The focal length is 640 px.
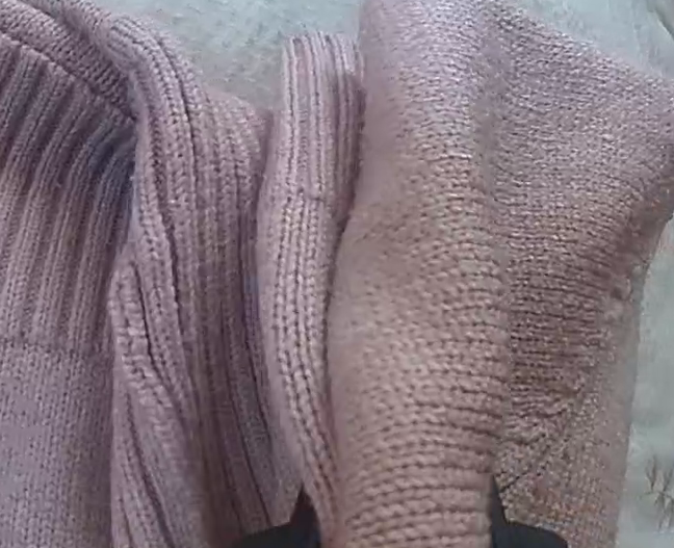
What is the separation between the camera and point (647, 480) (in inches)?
11.10

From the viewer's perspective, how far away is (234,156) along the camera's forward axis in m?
0.140

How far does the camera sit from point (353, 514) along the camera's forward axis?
9.0 cm

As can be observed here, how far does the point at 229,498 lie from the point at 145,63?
9.8 cm

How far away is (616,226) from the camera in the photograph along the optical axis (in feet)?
0.474

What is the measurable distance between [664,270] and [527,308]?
0.241m

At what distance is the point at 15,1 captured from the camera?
130 mm

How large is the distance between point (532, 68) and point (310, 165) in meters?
0.067

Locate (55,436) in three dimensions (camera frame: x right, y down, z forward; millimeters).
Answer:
(-65, 36, 134)

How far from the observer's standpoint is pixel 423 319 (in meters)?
0.105

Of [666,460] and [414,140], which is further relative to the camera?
[666,460]

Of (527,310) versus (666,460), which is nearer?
(527,310)

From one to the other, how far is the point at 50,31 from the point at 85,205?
0.046 metres

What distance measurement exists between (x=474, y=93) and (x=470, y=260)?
0.046 meters

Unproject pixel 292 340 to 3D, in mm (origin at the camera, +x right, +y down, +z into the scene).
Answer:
(-8, 12, 112)

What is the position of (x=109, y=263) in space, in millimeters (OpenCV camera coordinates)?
(-58, -3, 155)

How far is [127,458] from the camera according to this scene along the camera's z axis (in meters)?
0.127

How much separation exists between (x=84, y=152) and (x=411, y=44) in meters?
0.085

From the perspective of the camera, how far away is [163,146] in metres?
0.132

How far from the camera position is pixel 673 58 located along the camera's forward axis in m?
0.506

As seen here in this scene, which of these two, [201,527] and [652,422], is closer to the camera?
[201,527]
